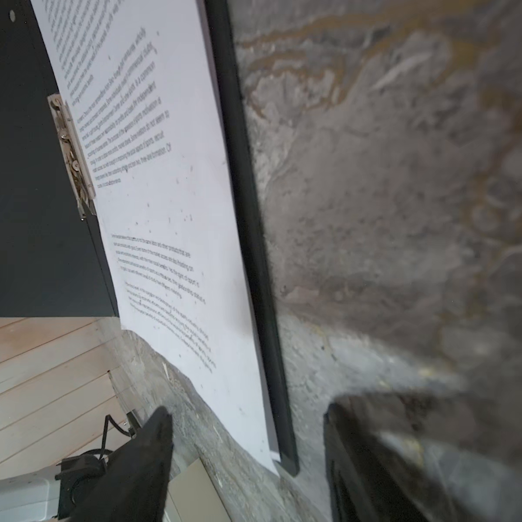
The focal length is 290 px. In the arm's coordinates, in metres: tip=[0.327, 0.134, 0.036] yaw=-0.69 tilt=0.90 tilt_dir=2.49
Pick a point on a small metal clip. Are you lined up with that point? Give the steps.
Small metal clip: at (68, 138)
Where the gripper would land if lowered vertically: (293, 380)
Error right in the image ~ -0.226 m
Error up in the image ~ 0.056 m
Image right, in the arm's axes = (cos(yaw), sin(yaw)) = (cos(-0.69), sin(-0.69)) = (0.771, -0.637)
Image up, in the arm's axes = (-sin(yaw), cos(yaw)) = (0.637, 0.771)
Move = error right * image right + error up * image up = -0.226 * (0.771, -0.637) + 0.056 * (0.637, 0.771) = (-0.139, 0.187) m
Goal = tip + move = (0.327, 0.134) + (-0.139, 0.187) = (0.188, 0.321) m
Distance to move = sqrt((-0.139)**2 + 0.187**2) = 0.233 m
Lined up (within 0.02 m)? 0.233 >= 0.02, so no
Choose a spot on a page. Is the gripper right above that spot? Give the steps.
Page: at (129, 58)
Where the gripper would land if lowered vertically: (293, 380)
Error right in the image ~ -0.091 m
Error up in the image ~ 0.098 m
Image right, in the arm's axes = (cos(yaw), sin(yaw)) = (cos(-0.69), sin(-0.69)) = (0.771, -0.637)
Image up, in the arm's axes = (-sin(yaw), cos(yaw)) = (0.637, 0.771)
Move = error right * image right + error up * image up = -0.091 * (0.771, -0.637) + 0.098 * (0.637, 0.771) = (-0.008, 0.134) m
Goal = tip + move = (0.327, 0.134) + (-0.008, 0.134) = (0.319, 0.268) m
Distance to move = sqrt((-0.008)**2 + 0.134**2) = 0.134 m
Lined up (within 0.02 m)? 0.134 >= 0.02, so no
